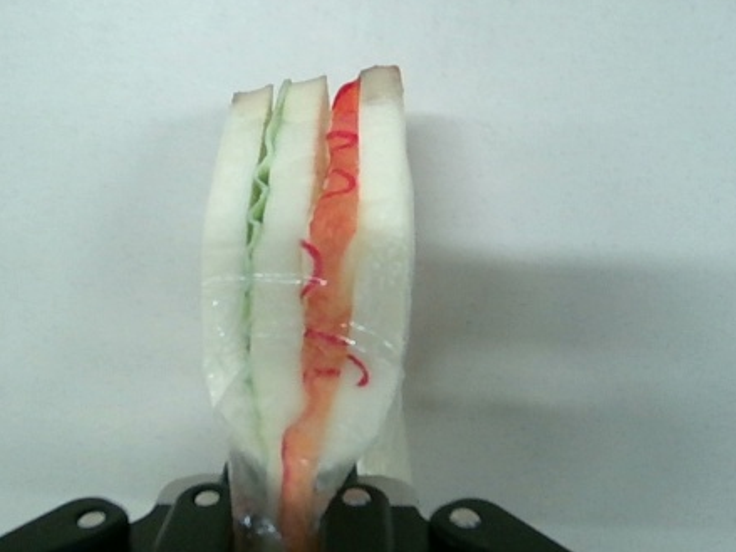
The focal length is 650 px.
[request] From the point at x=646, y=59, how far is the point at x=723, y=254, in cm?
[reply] 7.4 cm.
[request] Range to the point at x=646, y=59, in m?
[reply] 0.218 m.
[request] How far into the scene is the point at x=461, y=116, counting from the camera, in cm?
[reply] 22.2 cm.
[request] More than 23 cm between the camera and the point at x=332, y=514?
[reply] No.
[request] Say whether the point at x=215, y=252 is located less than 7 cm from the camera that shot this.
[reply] No.
